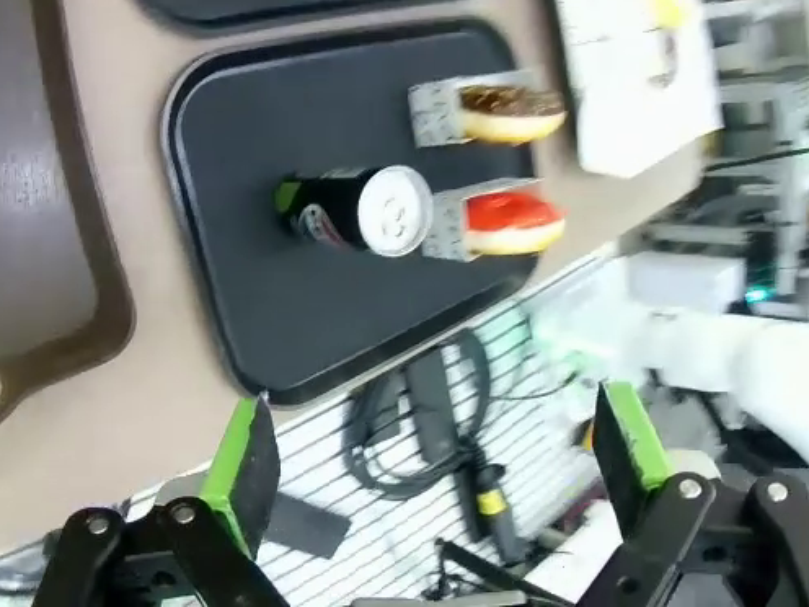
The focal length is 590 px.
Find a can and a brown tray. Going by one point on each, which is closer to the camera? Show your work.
Can: at (377, 211), depth ~ 33.3 cm
Brown tray: at (7, 287), depth ~ 29.9 cm
Comparison: 29.9 < 33.3
Closer to the camera: brown tray
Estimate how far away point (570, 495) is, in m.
1.009
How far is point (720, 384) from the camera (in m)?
0.712
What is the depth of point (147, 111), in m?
0.349
